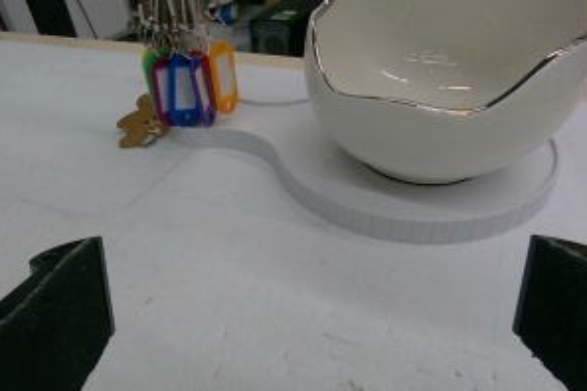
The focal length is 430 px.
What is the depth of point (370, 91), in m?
0.257
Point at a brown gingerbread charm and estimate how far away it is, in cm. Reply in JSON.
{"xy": [143, 127], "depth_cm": 31.8}
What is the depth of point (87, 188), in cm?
27.8
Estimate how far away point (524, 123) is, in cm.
18.2
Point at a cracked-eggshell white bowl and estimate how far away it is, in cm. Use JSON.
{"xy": [449, 79], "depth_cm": 25.6}
